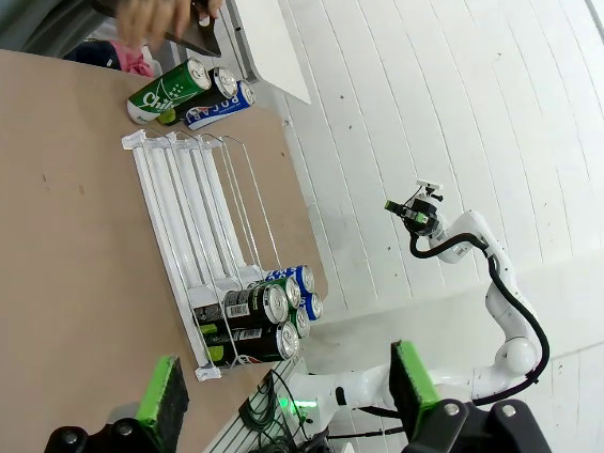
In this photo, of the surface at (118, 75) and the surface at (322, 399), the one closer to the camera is the surface at (118, 75).
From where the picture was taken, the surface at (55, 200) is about fifteen inches away.
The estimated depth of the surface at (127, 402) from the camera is sixteen inches.
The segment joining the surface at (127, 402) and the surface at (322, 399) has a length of twenty-nine inches.
